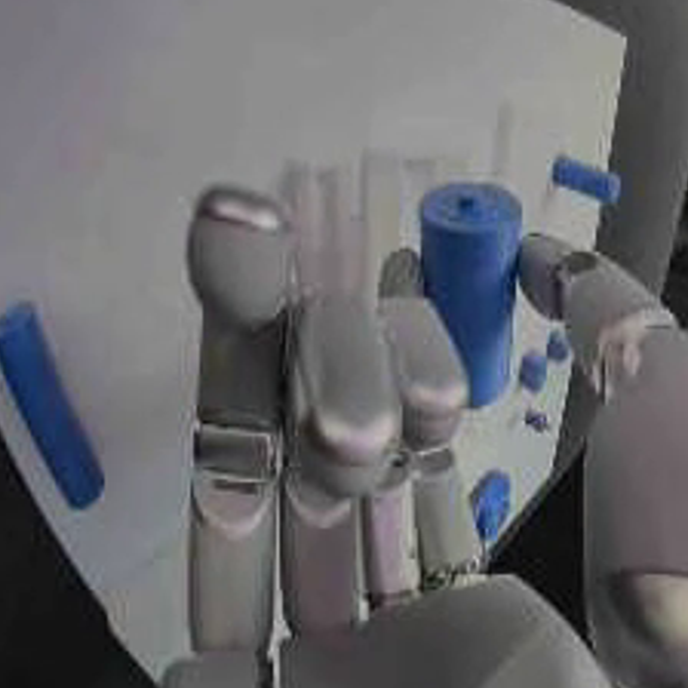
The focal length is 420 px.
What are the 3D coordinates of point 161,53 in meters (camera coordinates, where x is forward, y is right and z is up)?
(0.108, -0.057, 0.065)

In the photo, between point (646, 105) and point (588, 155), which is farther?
point (646, 105)

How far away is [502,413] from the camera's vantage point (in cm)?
29.6

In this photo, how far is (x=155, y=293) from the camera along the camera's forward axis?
132 mm

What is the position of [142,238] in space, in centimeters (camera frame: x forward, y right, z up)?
(12.5, -6.3, 2.5)

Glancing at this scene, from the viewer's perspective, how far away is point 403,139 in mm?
164

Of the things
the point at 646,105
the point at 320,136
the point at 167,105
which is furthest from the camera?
the point at 646,105

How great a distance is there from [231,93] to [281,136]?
0.069 feet

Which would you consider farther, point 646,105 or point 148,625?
point 646,105

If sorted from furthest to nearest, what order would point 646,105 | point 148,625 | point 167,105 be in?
point 646,105, point 148,625, point 167,105

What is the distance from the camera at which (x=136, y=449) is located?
0.476 ft

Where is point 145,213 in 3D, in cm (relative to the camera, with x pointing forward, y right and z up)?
(12.3, -6.2, 3.1)

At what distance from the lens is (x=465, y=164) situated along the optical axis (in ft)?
0.612

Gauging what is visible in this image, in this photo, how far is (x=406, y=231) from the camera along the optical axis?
0.181m

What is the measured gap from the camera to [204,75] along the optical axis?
4.62 inches

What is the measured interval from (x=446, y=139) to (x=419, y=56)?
0.113 feet

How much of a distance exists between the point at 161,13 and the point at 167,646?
20.1 cm

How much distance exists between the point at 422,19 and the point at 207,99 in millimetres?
88

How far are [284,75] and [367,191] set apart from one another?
0.051m

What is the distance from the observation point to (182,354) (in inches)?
5.70

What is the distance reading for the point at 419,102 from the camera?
16.1 cm

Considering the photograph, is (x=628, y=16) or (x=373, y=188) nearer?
(x=373, y=188)

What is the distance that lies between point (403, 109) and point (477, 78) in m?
0.046
